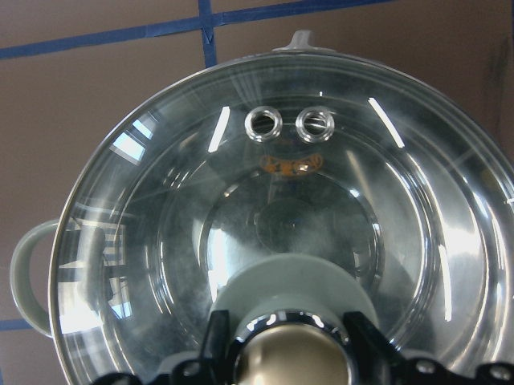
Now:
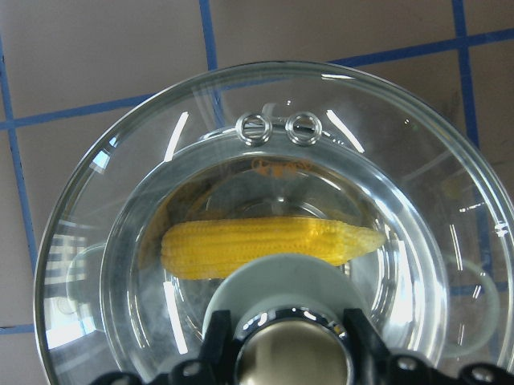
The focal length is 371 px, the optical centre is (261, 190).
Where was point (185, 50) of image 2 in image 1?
out of view
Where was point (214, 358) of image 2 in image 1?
on the gripper
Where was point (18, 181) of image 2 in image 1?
out of view
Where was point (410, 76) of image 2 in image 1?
[454, 17]
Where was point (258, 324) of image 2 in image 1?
moved
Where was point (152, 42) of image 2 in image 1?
out of view
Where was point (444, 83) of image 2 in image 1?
[494, 28]
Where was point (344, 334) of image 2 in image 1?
moved
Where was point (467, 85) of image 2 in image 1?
out of view
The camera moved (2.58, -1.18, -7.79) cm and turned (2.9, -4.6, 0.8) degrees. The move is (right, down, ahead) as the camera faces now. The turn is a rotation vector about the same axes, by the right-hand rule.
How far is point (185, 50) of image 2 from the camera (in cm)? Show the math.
Same point in image 1: out of view, so can't triangulate
Depth by eye ≈ 38.7 cm
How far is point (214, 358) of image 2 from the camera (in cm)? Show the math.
Same point in image 1: it moves with the camera, so can't triangulate
Depth by eye ≈ 11.9 cm
